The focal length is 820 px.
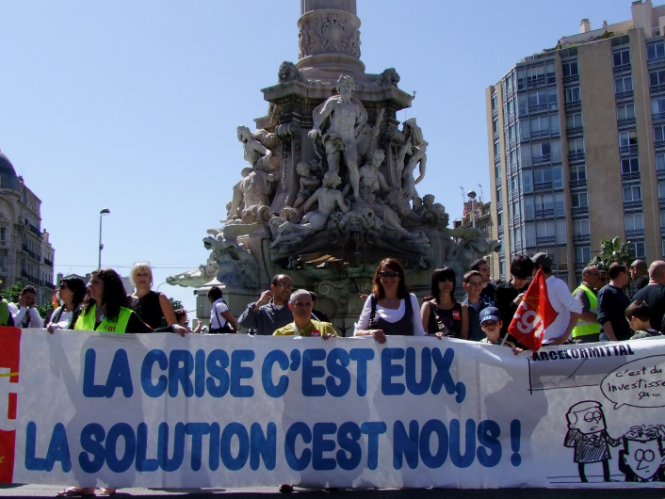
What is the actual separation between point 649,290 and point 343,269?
24.0 feet

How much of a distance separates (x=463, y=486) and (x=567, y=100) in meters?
60.2

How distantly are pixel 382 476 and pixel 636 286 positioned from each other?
564cm

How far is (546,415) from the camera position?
611 cm

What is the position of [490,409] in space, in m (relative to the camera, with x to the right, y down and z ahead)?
(1.19, 1.21, 6.18)

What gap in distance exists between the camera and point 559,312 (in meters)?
6.62

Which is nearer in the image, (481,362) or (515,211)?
(481,362)

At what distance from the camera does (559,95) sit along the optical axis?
6225 centimetres

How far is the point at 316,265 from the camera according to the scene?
14815 millimetres

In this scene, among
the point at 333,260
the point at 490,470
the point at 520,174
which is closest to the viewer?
the point at 490,470

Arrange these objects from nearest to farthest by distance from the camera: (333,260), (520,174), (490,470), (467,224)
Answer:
(490,470)
(333,260)
(467,224)
(520,174)

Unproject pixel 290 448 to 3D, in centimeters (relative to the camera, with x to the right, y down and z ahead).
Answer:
(-31, 148, 610)

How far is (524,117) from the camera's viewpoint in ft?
208

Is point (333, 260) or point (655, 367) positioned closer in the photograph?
point (655, 367)

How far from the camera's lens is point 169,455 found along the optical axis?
609 centimetres

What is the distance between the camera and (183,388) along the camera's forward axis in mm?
6270

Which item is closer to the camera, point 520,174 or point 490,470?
point 490,470

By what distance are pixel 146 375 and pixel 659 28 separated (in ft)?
212

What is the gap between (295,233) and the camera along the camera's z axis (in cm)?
1515

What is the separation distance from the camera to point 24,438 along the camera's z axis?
244 inches

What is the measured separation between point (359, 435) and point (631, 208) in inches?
2297

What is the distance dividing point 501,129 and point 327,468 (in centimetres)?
6344

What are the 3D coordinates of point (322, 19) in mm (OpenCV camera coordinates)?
(-212, -4979, 17784)
